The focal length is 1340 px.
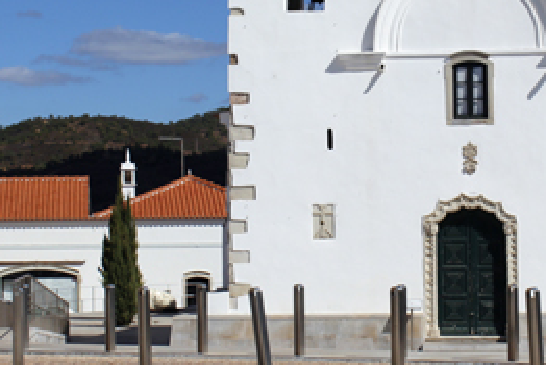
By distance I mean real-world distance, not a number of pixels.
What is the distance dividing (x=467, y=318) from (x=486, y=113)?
3.11 metres

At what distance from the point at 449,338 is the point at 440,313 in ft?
1.38

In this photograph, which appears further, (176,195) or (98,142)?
(98,142)

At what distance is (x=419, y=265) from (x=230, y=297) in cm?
296

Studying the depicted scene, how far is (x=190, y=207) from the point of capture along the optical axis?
4616 centimetres

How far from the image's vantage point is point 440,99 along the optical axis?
2045cm

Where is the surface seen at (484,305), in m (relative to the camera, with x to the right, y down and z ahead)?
(3.20, 1.86, 20.32)

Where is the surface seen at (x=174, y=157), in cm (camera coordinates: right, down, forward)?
(-528, -136, 7244)

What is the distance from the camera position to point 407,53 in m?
20.6

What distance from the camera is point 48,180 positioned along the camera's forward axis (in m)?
48.6

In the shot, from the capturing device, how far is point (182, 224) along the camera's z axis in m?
45.7

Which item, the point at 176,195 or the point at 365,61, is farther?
the point at 176,195

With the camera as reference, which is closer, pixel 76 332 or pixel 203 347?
pixel 203 347

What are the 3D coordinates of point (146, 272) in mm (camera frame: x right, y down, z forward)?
(-4190, 2974, 45459)

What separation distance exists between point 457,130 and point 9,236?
1091 inches

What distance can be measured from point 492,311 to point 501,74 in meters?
3.61

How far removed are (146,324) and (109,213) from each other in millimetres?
30319

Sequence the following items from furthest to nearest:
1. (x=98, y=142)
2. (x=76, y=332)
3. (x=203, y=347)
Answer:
(x=98, y=142)
(x=76, y=332)
(x=203, y=347)

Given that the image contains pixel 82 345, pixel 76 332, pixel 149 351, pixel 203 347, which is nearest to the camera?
pixel 149 351

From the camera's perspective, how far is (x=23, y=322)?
17.2 meters

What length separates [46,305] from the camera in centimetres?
3129

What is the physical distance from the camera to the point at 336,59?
68.1 feet

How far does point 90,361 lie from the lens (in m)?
18.3
